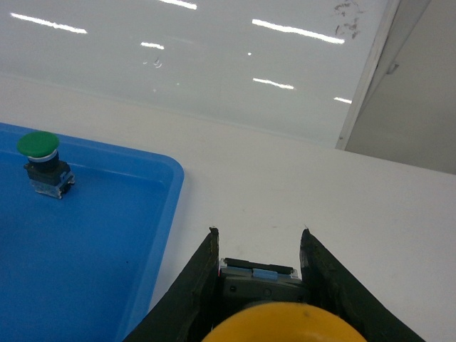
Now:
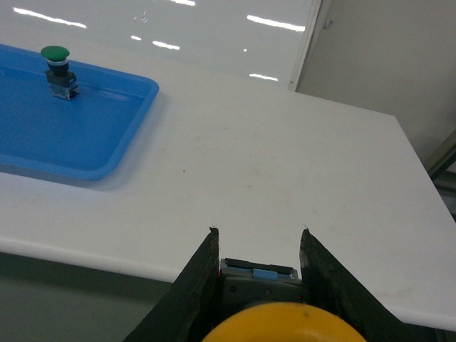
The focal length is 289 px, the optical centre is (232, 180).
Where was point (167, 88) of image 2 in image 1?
[194, 162]
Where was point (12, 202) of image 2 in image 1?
out of view
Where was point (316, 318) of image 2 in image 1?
on the gripper
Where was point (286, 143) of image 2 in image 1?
[353, 245]
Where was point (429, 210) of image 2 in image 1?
out of view
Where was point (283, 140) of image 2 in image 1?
[349, 239]
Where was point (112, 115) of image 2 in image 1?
[121, 221]
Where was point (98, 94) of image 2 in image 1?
[101, 182]
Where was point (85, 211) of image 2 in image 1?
out of view
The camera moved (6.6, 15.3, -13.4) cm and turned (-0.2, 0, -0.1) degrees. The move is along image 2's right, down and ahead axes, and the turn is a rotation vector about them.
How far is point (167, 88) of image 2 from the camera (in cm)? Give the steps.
Match in image 1: (194, 162)
Lens distortion: small
Corrected for the turn = (194, 162) rotated by (0.2, 0, 0.1) degrees = (194, 161)
Shift in y = 161 - 88 = 73 px
Pixels from centre = 161 - 180 = -19 px
Depth = (focal length * move down - pixels from centre * move ahead) / shift = (289 * 15.3 - (-19) * (-13.4)) / 73 = (4421.7 - 254.6) / 73 = 4167.1 / 73 = 57.1 cm
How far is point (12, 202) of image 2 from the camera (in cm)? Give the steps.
Match in image 1: out of view, so can't triangulate
Depth by eye ~ 33.6 cm
